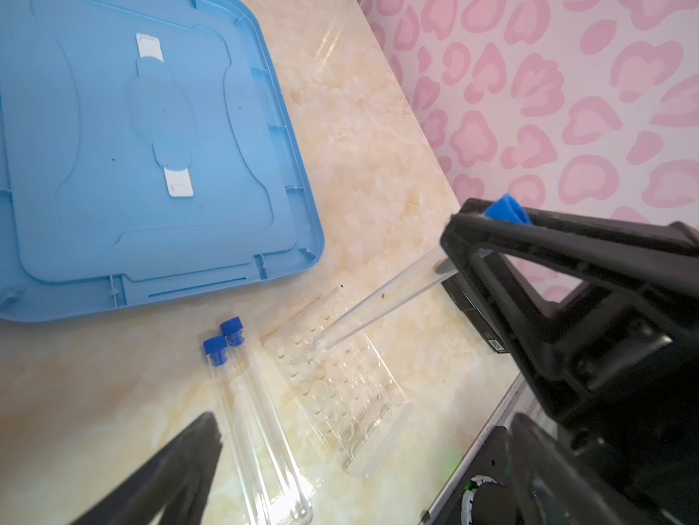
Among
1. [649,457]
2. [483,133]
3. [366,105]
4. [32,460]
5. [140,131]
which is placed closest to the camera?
[649,457]

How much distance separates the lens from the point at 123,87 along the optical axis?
26.5 cm

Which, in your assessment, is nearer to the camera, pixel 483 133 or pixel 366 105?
pixel 366 105

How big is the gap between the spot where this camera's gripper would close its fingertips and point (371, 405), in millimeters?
218

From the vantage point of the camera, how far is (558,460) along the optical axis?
6.9 centimetres

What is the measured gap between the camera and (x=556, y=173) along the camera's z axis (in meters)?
0.44

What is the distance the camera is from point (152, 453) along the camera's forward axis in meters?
0.20

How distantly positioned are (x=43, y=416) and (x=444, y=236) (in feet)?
0.82

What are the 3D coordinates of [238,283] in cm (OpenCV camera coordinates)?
(-9.5, 1.7, 25.6)

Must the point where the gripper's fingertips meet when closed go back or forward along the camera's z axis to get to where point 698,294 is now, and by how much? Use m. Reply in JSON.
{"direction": "back", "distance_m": 0.021}

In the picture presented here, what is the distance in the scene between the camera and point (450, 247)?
0.12 m

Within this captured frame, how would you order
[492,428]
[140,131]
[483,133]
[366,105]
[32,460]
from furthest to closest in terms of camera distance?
[483,133]
[366,105]
[492,428]
[140,131]
[32,460]

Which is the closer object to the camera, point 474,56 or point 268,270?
point 268,270

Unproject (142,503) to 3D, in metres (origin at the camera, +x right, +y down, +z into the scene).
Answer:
(-0.045, 0.049, 0.065)

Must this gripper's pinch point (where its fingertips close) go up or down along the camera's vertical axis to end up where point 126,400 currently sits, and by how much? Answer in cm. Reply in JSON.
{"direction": "down", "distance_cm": 3.6}

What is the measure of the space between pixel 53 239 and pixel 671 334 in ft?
1.05

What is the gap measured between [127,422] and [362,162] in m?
0.35

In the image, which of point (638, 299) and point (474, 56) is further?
point (474, 56)

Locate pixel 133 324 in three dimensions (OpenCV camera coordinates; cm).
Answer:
(-15.7, 4.2, 21.9)

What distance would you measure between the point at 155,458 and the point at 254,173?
268mm

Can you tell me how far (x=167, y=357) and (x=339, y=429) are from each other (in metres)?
0.16

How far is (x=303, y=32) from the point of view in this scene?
0.44 metres

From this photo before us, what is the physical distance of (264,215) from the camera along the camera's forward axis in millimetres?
297

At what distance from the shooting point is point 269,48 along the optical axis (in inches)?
15.19

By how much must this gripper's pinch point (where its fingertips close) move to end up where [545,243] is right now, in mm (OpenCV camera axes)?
(65, -57, 5)

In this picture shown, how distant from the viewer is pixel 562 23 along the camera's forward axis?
0.39 m

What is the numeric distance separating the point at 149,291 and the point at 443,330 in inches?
12.67
